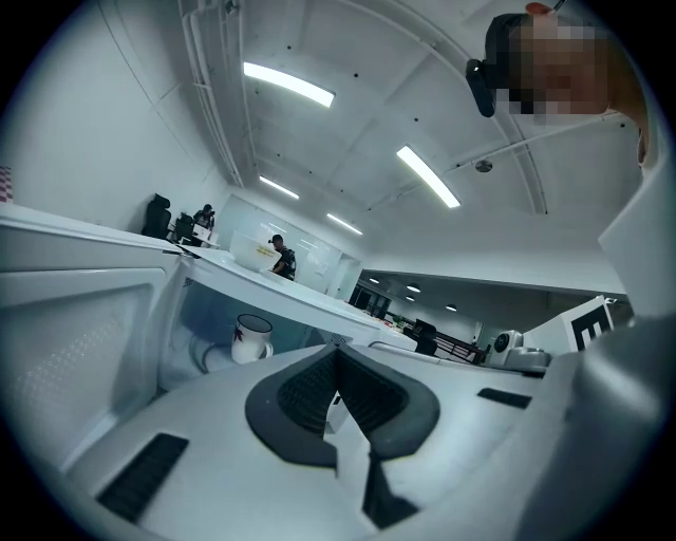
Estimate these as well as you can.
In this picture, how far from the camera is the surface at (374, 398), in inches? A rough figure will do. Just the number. 3
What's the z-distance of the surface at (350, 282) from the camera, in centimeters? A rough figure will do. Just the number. 547
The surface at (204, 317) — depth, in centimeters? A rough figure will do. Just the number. 32
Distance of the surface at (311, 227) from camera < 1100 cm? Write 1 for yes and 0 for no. 1
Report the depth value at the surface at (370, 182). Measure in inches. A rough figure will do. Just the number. 145
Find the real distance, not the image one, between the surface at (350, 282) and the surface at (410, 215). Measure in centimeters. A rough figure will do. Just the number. 289
